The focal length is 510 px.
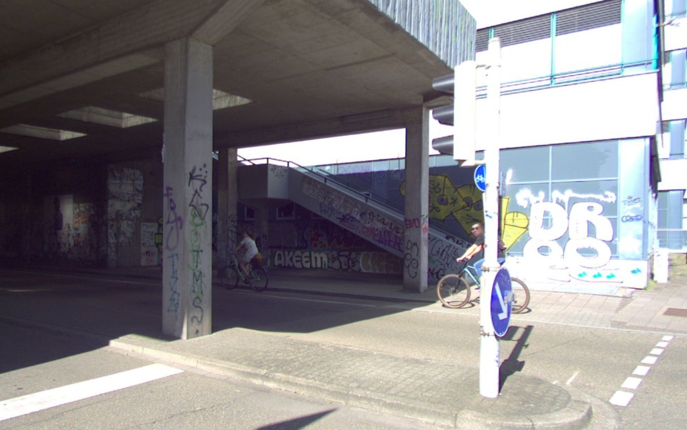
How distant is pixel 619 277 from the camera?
48.0 ft

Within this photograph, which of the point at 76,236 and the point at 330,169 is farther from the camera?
the point at 76,236

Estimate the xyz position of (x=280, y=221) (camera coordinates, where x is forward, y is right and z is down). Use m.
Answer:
(20.65, -2.63, 0.26)

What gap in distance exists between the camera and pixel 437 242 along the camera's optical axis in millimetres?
15284

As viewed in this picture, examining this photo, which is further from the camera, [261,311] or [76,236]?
[76,236]

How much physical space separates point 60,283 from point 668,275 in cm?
1947

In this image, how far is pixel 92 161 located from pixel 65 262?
5.12 meters

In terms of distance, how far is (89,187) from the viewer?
21.9m

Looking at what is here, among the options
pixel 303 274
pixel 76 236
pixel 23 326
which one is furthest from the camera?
pixel 76 236

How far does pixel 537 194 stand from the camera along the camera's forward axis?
622 inches

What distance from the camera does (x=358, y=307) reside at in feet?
38.1

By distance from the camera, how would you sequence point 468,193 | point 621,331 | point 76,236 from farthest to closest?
point 76,236 → point 468,193 → point 621,331

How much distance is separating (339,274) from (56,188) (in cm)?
1494

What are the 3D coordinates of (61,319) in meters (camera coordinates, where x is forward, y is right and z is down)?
(8.23, -4.85, 1.75)

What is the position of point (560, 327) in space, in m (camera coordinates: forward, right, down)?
(9.29, 3.77, 1.93)

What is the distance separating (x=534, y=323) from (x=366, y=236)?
292 inches

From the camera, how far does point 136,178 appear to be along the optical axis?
2220cm

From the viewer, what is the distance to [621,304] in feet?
38.8

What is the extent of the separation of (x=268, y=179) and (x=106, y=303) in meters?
7.52

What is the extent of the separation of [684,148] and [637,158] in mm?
19158

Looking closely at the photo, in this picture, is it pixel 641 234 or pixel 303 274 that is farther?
pixel 303 274

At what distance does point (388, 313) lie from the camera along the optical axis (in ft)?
34.9

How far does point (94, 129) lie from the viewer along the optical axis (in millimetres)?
15526
